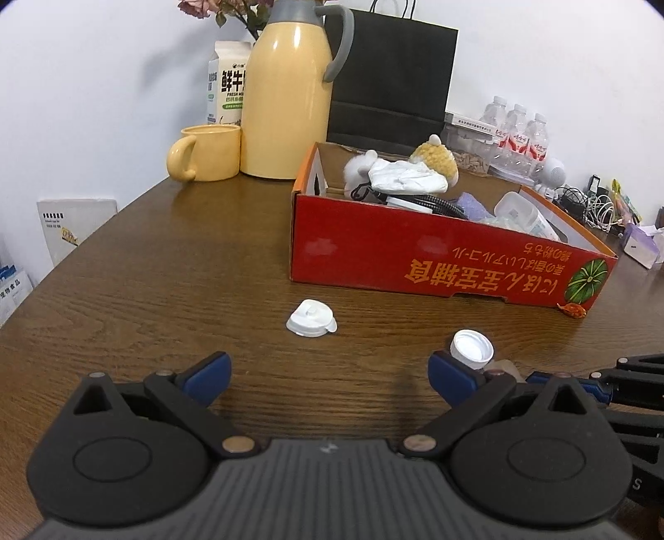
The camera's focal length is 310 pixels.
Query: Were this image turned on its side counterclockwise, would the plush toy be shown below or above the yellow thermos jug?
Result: Above.
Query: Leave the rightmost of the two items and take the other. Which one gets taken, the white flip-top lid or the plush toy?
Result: The white flip-top lid.
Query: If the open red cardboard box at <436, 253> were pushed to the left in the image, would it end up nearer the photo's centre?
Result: Yes.
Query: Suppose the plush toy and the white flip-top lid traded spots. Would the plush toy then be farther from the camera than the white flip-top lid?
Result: No.
